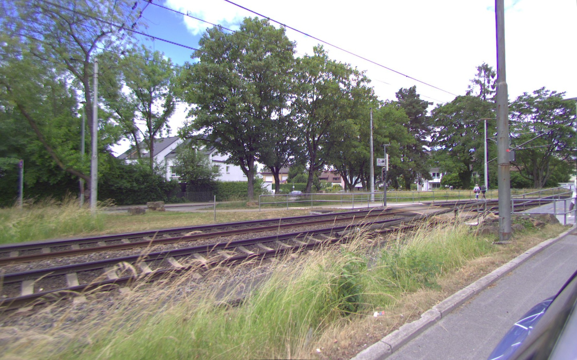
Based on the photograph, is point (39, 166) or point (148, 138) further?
point (148, 138)

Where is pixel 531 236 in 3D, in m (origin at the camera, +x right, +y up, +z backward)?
(5.79, -1.36, -7.00)

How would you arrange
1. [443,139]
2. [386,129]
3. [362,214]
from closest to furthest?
[362,214]
[386,129]
[443,139]

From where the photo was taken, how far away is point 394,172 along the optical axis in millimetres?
48855

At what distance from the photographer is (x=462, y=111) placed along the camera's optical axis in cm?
5294

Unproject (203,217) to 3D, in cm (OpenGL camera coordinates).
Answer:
(-419, -200, -1531)

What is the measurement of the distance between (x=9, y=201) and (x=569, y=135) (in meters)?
64.6

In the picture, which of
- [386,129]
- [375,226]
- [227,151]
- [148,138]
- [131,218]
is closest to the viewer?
[375,226]

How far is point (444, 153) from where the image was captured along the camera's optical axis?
157 ft

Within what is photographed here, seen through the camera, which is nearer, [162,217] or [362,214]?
[162,217]

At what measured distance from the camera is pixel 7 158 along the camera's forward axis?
70.2 feet

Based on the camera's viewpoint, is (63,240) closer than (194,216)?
Yes

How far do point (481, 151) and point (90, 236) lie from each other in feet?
149

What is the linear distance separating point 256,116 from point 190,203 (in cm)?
1720

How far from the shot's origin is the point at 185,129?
21.0 meters

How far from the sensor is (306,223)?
1257 centimetres

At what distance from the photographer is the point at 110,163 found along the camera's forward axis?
85.5ft

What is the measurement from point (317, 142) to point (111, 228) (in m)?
22.6

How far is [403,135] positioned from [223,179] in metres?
27.3

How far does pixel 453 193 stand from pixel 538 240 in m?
28.1

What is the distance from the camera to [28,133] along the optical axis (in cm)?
1332

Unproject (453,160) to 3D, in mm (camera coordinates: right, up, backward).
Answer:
(24945, 2243, -43961)

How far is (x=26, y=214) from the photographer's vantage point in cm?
1080
